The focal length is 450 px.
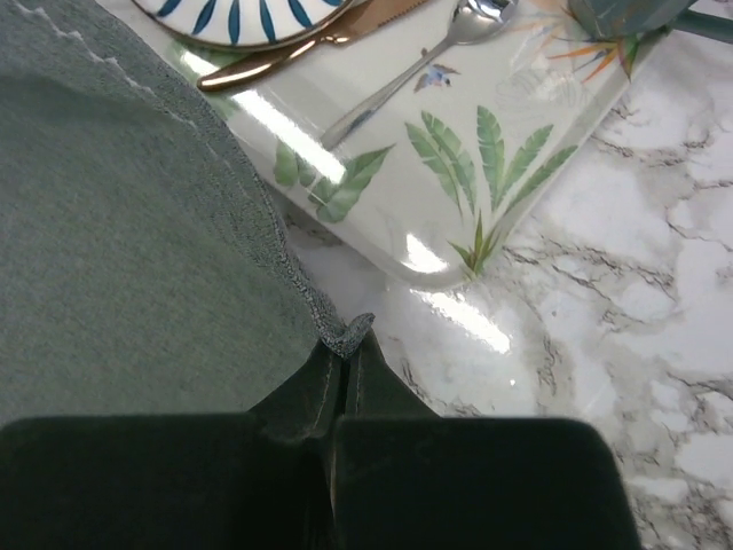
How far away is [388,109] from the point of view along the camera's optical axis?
0.315 m

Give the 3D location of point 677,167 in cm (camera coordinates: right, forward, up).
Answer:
(21.8, 31.5, 7.8)

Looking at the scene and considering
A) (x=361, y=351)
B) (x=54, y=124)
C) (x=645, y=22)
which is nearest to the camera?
(x=361, y=351)

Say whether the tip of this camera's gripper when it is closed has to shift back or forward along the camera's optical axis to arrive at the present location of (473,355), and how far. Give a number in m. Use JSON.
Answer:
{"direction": "forward", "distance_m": 0.175}

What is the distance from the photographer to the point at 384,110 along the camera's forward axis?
0.315 meters

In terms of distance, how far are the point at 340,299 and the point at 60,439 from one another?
293 mm

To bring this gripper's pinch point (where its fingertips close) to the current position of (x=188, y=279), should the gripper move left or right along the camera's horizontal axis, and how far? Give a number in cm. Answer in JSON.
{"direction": "left", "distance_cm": 12.4}

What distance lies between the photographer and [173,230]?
1.032 ft

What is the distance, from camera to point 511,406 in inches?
12.73

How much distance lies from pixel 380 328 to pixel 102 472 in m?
0.296

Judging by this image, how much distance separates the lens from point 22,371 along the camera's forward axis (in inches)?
13.15

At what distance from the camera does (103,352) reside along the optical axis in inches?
13.03

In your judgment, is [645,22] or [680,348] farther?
[680,348]

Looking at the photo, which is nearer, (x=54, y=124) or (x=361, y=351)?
(x=361, y=351)

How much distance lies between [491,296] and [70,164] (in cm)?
31.6

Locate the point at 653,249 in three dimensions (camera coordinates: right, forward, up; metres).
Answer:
(0.202, 0.317, 0.020)

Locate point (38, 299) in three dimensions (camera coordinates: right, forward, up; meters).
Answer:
(-0.247, 0.332, -0.017)

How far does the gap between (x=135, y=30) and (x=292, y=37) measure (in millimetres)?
119

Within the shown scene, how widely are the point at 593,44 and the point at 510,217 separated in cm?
13.4

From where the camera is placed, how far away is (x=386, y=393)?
0.089 m

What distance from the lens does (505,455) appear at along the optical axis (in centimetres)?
3.2

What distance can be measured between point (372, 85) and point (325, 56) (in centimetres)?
3.9

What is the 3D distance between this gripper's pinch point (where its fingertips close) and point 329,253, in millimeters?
183

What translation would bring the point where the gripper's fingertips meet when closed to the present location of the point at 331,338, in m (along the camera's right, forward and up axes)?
(-0.005, -0.020, 0.002)

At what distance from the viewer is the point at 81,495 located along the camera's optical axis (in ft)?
0.100

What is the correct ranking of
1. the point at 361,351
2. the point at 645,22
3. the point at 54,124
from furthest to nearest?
the point at 54,124 > the point at 645,22 > the point at 361,351

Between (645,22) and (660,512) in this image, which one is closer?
(645,22)
